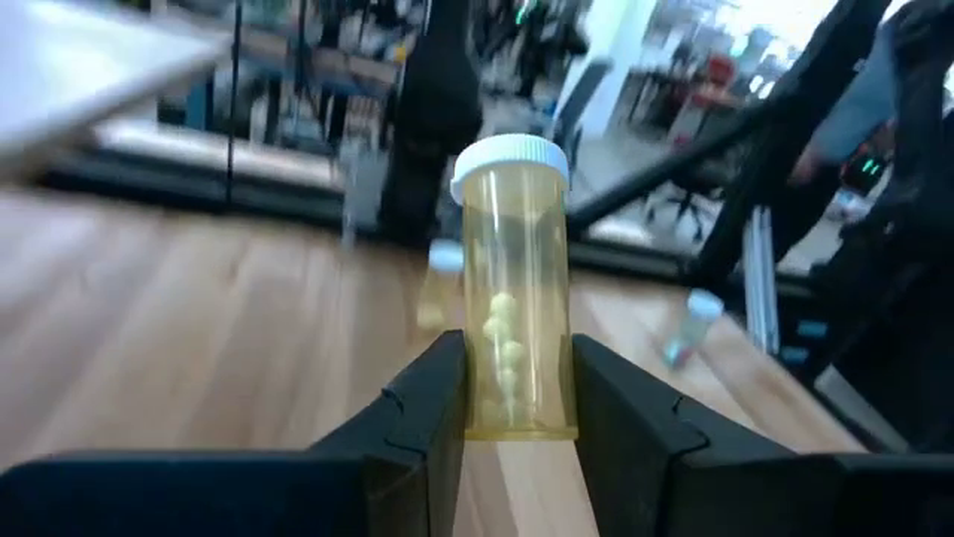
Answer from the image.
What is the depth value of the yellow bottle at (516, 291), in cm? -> I'd say 10.6 cm.
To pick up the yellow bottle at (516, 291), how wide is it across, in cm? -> 2.4 cm or so.
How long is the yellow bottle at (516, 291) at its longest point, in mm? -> Approximately 71 mm.
